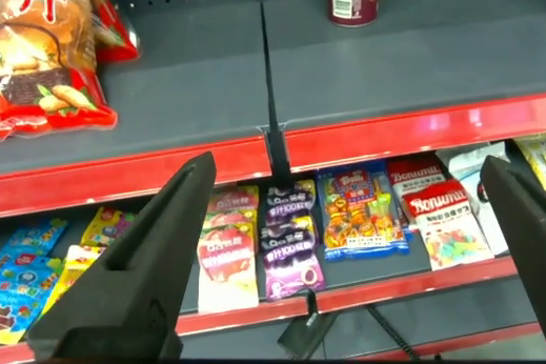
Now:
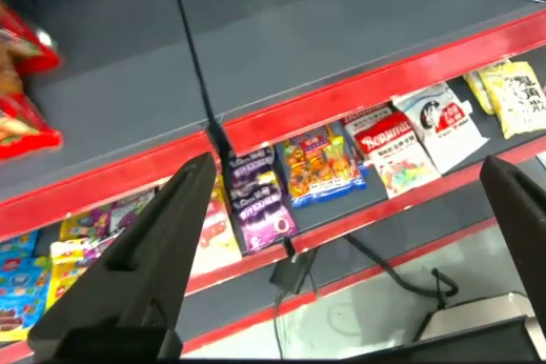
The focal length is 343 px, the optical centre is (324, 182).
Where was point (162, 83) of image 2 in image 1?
[230, 86]
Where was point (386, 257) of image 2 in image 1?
[413, 342]
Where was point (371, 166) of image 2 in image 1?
[417, 232]
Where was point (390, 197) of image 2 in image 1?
[434, 269]
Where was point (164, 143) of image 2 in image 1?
[218, 141]
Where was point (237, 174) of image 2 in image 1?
[272, 212]
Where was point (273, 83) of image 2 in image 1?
[346, 101]
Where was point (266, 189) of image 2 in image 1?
[300, 234]
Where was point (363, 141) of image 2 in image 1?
[412, 203]
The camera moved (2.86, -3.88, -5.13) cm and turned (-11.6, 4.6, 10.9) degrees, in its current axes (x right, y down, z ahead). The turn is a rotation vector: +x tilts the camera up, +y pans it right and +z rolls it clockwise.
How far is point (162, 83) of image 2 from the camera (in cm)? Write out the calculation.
In image 1: (230, 86)
Lens distortion: small
Without the rotation = (230, 86) rotated by (11.6, -4.6, -10.9) degrees = (166, 27)
Parallax in y = 27 - 83 = -56 px
Pixels from centre = 27 - 182 = -155 px
Depth = (focal length * move down - pixels from centre * move ahead) / parallax = (343 * (-3.88) - (-155) * (-5.13)) / (-56) = (-1330.84 - 795.15) / (-56) = -2125.99 / (-56) = 38.0 cm
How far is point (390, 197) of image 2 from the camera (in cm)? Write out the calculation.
In image 1: (434, 269)
Lens distortion: small
Without the rotation = (434, 269) rotated by (11.6, -4.6, -10.9) degrees = (409, 178)
Parallax in x = 409 - 390 = 19 px
Pixels from centre = 409 - 324 = 85 px
Depth = (focal length * move right - pixels from centre * move ahead) / parallax = (343 * 2.86 - 85 * (-5.13)) / 19 = (980.98 - (-436.05)) / 19 = 1417.03 / 19 = 74.6 cm
